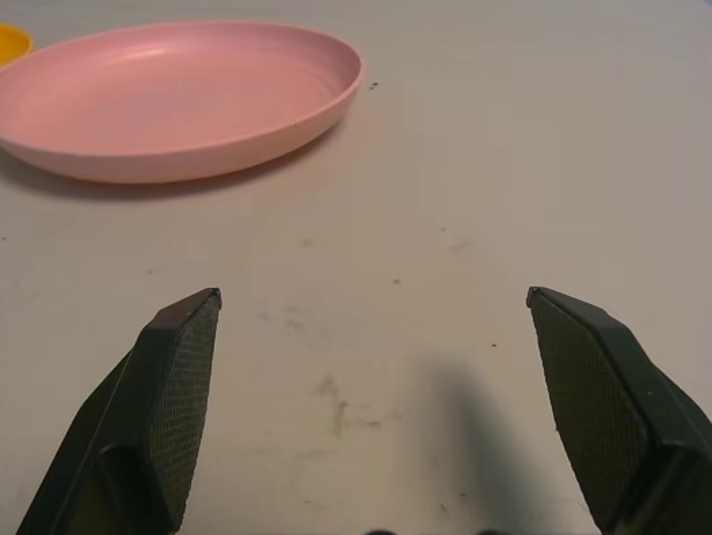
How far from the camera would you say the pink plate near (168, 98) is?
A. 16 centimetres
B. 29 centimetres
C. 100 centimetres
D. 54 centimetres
B. 29 centimetres
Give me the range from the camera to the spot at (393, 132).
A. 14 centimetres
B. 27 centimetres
B. 27 centimetres
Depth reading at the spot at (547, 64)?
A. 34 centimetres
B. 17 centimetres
A. 34 centimetres
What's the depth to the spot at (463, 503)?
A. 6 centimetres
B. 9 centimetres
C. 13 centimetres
C. 13 centimetres
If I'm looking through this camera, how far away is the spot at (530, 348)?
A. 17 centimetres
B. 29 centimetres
A. 17 centimetres
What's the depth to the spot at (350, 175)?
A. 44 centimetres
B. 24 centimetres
B. 24 centimetres
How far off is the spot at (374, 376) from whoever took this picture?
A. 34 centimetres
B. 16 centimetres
B. 16 centimetres
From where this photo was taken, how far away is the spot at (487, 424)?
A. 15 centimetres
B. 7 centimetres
A. 15 centimetres
